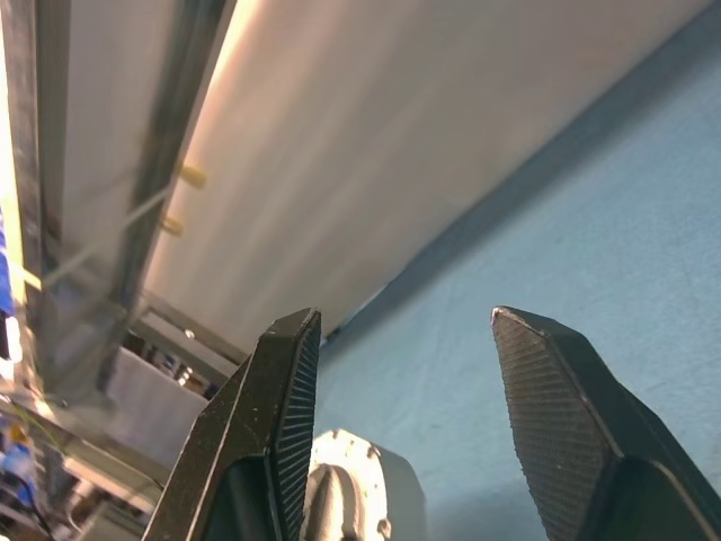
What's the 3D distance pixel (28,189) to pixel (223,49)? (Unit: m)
0.289 metres
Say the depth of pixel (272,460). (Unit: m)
0.062 metres
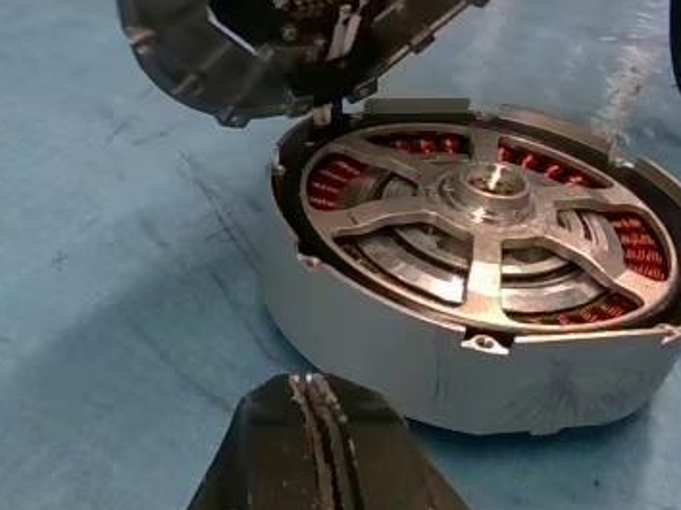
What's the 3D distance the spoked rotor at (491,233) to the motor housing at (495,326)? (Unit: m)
0.034 metres
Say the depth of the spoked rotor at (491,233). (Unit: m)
0.169 metres
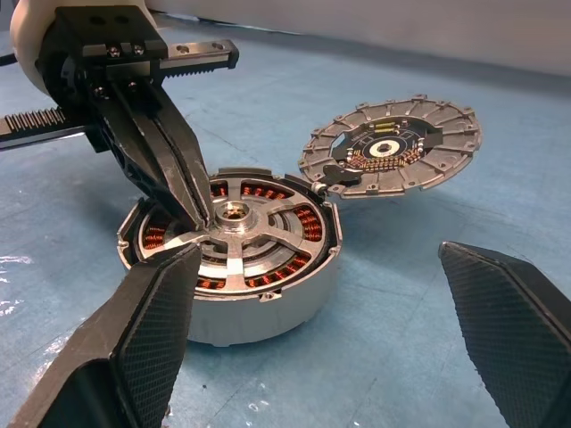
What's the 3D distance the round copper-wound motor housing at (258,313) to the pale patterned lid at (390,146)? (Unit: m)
0.124 metres
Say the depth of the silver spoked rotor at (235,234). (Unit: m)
0.153 metres
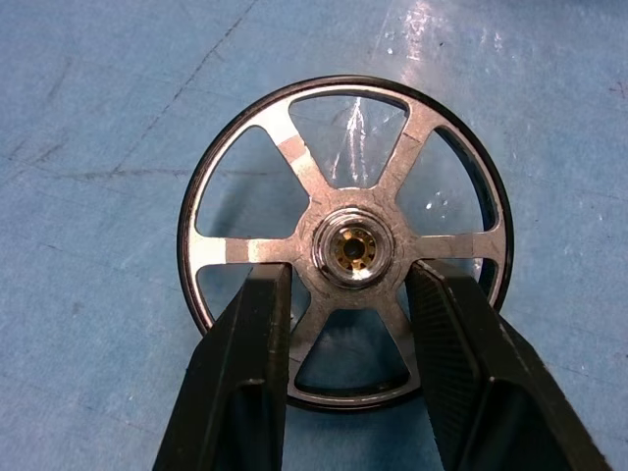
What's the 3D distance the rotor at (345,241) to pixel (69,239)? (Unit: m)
0.096 metres
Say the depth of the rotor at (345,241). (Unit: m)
0.097 metres
